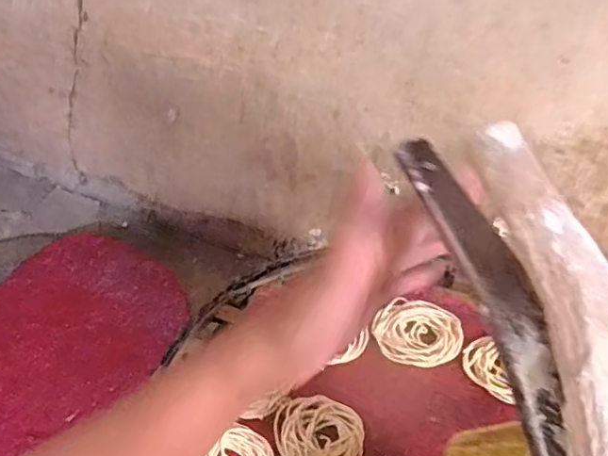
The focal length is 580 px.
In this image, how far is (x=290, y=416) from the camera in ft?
1.481

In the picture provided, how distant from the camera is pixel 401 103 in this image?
2.325ft

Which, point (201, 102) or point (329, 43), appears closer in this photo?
point (329, 43)

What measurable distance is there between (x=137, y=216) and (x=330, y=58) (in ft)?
1.521

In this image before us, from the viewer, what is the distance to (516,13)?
1.980 ft

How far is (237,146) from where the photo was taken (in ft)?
2.725

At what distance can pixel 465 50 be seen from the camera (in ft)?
2.111

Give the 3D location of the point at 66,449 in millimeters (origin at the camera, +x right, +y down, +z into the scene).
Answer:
(-122, 114, 273)

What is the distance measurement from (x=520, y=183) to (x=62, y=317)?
29.40 inches

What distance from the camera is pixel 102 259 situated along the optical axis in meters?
0.916

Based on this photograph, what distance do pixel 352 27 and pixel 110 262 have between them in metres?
0.515

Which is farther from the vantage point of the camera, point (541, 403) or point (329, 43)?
point (329, 43)

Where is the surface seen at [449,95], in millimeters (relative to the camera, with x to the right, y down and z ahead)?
(151, -141, 682)

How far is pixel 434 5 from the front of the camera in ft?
2.062

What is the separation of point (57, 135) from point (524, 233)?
2.937 feet

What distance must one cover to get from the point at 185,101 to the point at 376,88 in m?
0.277

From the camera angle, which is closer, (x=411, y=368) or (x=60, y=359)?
(x=411, y=368)

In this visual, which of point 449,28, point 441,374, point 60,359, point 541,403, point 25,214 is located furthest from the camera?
point 25,214

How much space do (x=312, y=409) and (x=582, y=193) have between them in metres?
0.386

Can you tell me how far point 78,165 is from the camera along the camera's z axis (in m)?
0.998

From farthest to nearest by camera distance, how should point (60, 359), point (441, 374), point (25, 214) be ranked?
point (25, 214)
point (60, 359)
point (441, 374)

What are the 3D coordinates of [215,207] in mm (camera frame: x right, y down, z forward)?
(-146, -32, 934)
